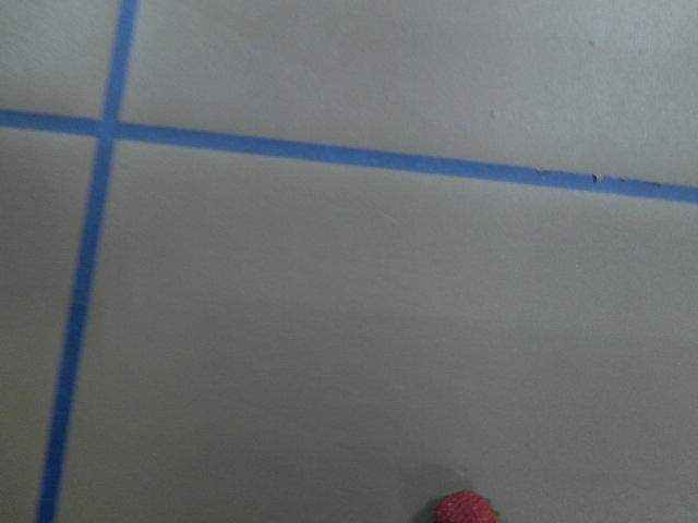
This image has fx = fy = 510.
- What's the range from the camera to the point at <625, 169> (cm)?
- 27.9 cm
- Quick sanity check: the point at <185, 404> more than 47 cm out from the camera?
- no
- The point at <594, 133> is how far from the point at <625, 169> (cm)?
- 2.6 cm
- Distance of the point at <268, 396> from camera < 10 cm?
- no
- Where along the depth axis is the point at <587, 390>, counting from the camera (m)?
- 0.267 m
